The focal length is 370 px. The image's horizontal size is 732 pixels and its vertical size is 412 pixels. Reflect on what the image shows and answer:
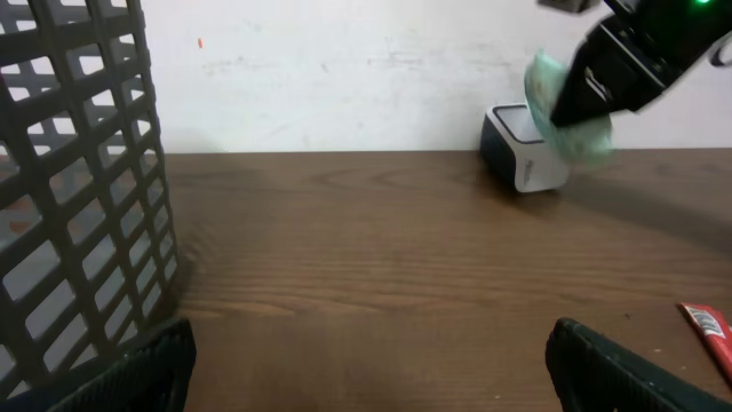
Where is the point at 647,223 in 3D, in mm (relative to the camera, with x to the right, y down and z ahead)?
(338, 21, 445)

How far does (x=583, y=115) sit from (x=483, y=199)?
197mm

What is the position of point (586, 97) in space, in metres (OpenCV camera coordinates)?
(0.176, -0.088, 0.299)

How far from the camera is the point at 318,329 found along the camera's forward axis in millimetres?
311

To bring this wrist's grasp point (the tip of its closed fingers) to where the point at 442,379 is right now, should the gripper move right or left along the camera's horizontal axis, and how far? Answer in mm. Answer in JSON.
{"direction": "right", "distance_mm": 55}

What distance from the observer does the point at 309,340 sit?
0.986 ft

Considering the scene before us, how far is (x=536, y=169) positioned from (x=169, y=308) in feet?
1.476

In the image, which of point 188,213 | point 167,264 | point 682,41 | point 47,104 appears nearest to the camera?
point 47,104

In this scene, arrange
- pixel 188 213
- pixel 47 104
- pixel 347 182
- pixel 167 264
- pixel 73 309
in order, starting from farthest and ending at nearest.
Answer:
pixel 347 182 → pixel 188 213 → pixel 167 264 → pixel 73 309 → pixel 47 104

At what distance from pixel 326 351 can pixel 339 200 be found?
0.231 m

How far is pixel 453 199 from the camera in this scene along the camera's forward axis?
0.494 m

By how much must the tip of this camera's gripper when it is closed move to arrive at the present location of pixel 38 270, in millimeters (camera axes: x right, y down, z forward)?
(-155, -3, 78)

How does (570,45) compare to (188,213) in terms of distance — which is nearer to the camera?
(188,213)

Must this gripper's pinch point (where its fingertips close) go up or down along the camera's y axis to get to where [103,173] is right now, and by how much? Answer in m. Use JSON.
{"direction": "up", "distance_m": 0.053}

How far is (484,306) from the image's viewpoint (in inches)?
13.13

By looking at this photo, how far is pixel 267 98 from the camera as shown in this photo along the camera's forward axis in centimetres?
57.7

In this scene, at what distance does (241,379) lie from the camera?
0.271 metres

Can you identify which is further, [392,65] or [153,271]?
[392,65]

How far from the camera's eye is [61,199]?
0.614ft

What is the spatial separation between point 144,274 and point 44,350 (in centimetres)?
12.6

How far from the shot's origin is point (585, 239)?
0.418 meters

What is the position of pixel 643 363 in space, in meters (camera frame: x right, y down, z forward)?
(0.051, 0.029, 0.068)

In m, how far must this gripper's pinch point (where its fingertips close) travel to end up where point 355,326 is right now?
0.229

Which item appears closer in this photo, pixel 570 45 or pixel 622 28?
pixel 622 28

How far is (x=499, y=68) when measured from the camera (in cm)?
57.4

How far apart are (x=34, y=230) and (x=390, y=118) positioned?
505mm

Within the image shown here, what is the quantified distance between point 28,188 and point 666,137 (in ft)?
2.803
